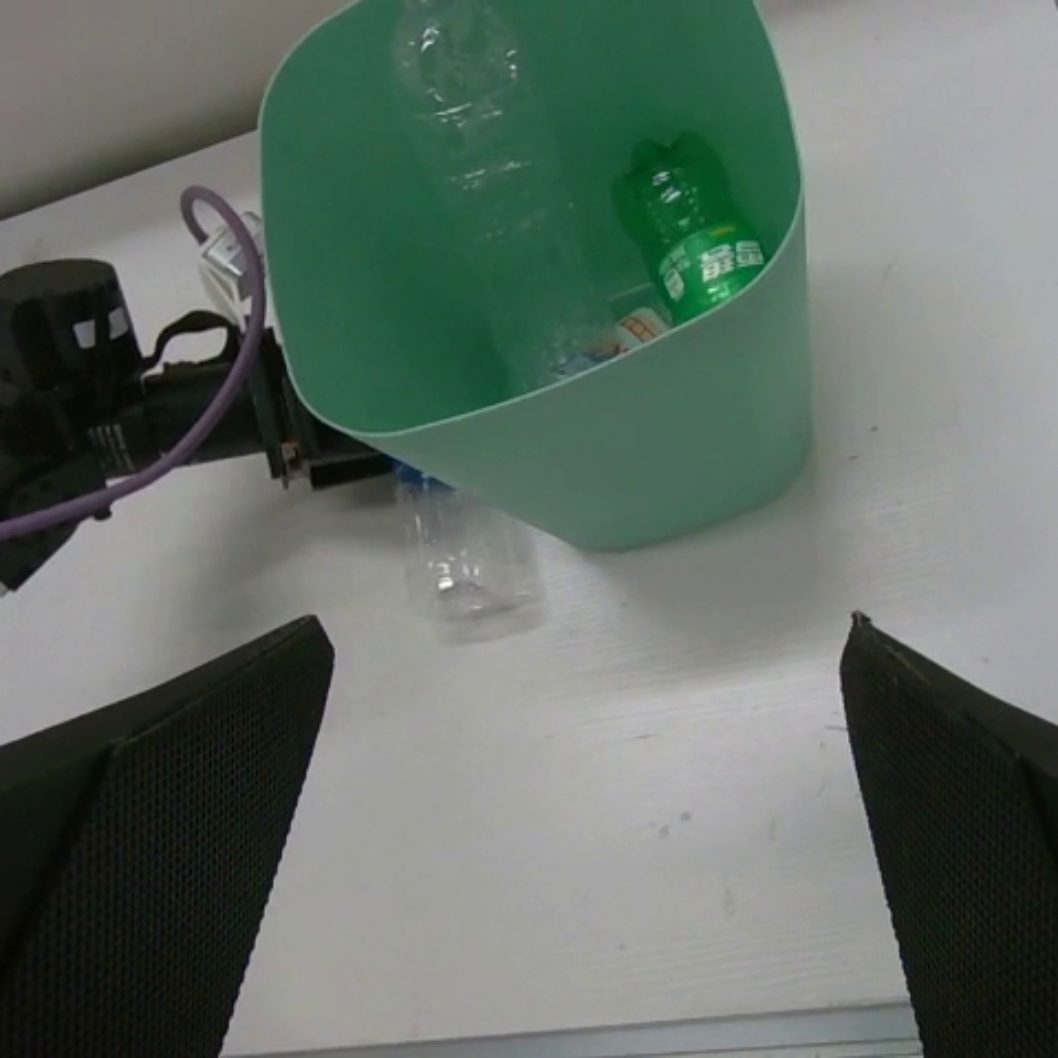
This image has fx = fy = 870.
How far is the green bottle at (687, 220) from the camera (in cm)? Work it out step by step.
True size ≈ 5.6 cm
Endpoints: (639, 246), (733, 196)
Size in pixels = √((733 - 639)² + (246 - 196)²) = 106 px
Depth = focal length · true size / size in pixels = 870 · 5.6 / 106 = 46.0 cm
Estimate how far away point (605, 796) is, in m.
0.52
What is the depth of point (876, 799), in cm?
12.9
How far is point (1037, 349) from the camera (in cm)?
50.8
